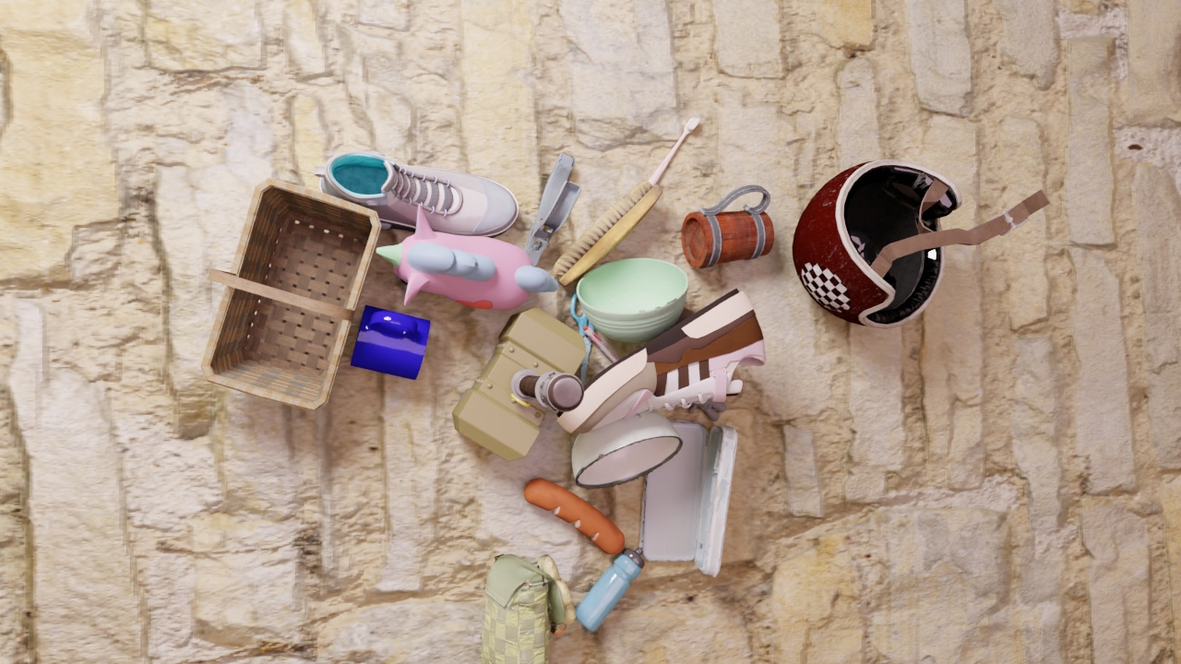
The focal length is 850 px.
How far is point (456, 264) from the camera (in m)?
1.003
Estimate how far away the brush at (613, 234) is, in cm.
117.1
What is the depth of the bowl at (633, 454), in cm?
114.0
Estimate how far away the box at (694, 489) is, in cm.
118.0
